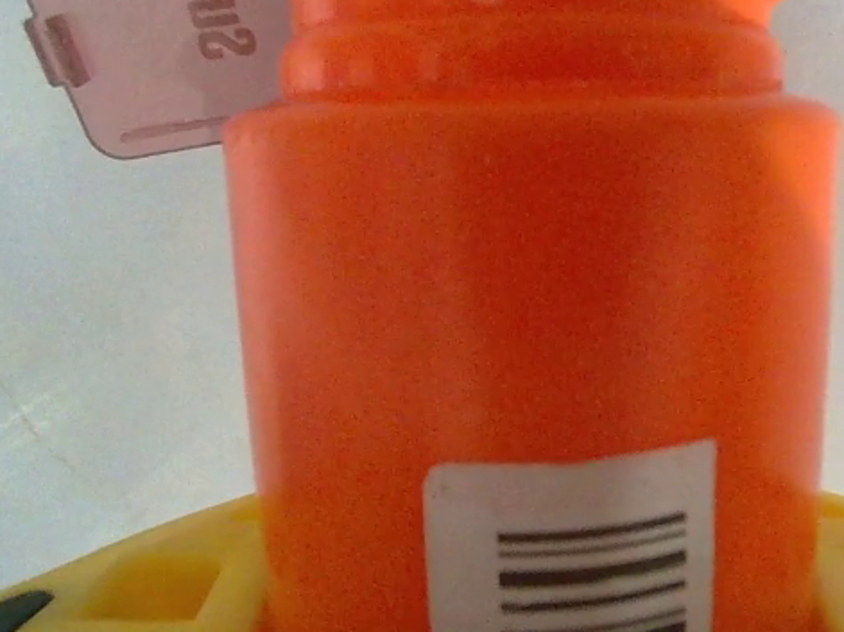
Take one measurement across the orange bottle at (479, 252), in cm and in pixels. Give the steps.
Actual span ≈ 5.2 cm
Endpoints: (235, 252), (832, 252)
Apparent span = 832 - 235 = 597 px
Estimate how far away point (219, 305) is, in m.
0.152
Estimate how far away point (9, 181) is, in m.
0.152
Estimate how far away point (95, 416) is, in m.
0.185
